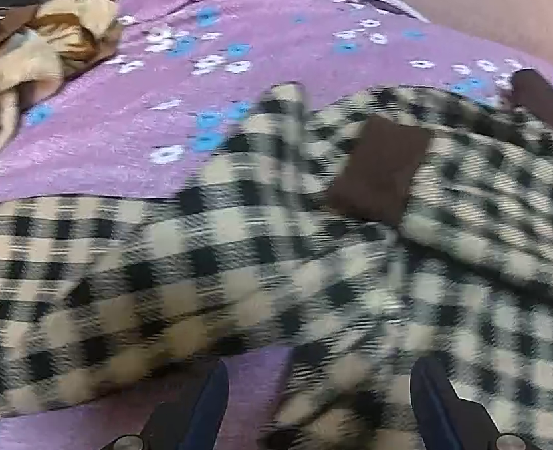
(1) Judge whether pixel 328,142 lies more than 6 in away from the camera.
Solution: Yes
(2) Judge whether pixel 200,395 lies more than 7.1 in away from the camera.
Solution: No
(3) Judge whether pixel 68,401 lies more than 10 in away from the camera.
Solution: No
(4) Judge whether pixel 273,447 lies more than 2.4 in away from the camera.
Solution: Yes
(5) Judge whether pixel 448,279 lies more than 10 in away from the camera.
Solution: No
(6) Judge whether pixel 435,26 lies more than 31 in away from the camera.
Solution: No
